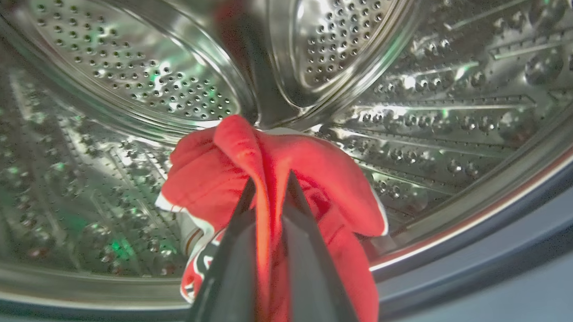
Which is nearer in depth, point (498,232) or point (198,23)? -> point (498,232)
Which is nearer in depth, point (91,254) or point (470,250)? -> point (470,250)
Estimate how far from the lens point (42,277) is. -> 14.4 centimetres
